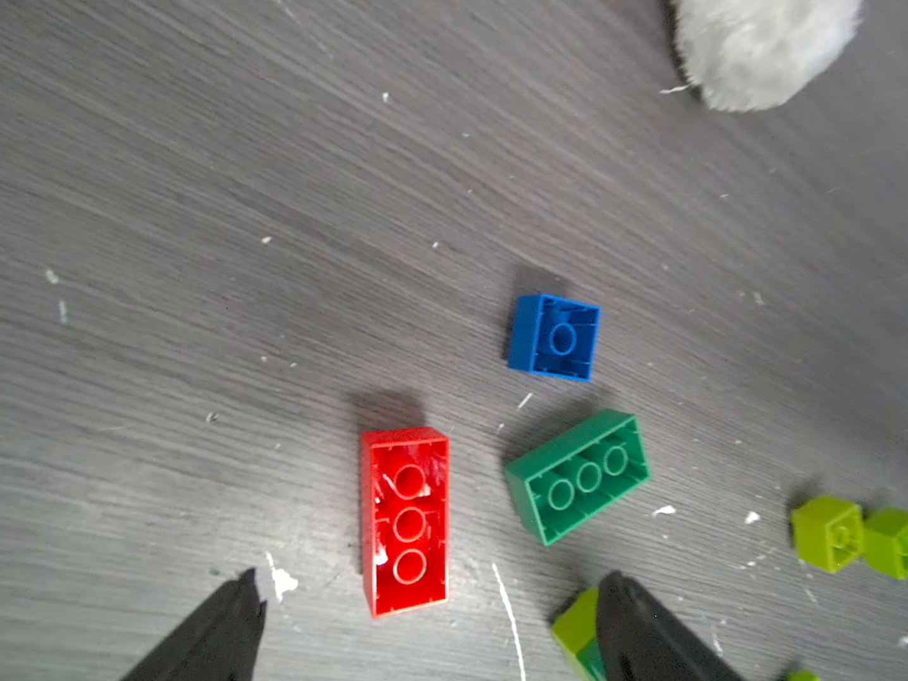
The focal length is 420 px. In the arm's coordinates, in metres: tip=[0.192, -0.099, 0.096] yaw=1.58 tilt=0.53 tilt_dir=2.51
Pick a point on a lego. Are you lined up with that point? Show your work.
Lego: at (580, 472)
Spot straight below the gripper: (359, 496)
Offset right in the picture ~ 0.105 m
Offset up in the picture ~ -0.003 m
Picture right, in the arm's axes = (cos(yaw), sin(yaw)) = (cos(1.58), sin(1.58)) = (-0.009, 1.000)
Picture up, in the arm's axes = (-sin(yaw), cos(yaw)) = (-1.000, -0.009)
Move = offset right * picture right + offset up * picture up = 0.105 * (-0.009, 1.000) + (-0.003) * (-1.000, -0.009) = (0.002, 0.105) m
Target = tip + move = (0.192, -0.099) + (0.002, 0.105) = (0.194, 0.006) m
Distance to move = sqrt(0.002**2 + 0.105**2) = 0.105 m
Lined up (within 0.02 m)? 0.105 >= 0.02, so no
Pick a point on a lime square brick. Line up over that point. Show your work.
Lime square brick: at (896, 539)
Spot straight below the gripper: (359, 496)
Offset right in the picture ~ 0.365 m
Offset up in the picture ~ -0.073 m
Picture right, in the arm's axes = (cos(yaw), sin(yaw)) = (cos(1.58), sin(1.58)) = (-0.009, 1.000)
Picture up, in the arm's axes = (-sin(yaw), cos(yaw)) = (-1.000, -0.009)
Move = offset right * picture right + offset up * picture up = 0.365 * (-0.009, 1.000) + (-0.073) * (-1.000, -0.009) = (0.070, 0.366) m
Target = tip + move = (0.192, -0.099) + (0.070, 0.366) = (0.262, 0.267) m
Distance to move = sqrt(0.070**2 + 0.366**2) = 0.373 m
Lined up already (within 0.02 m)? 0.373 >= 0.02, so no
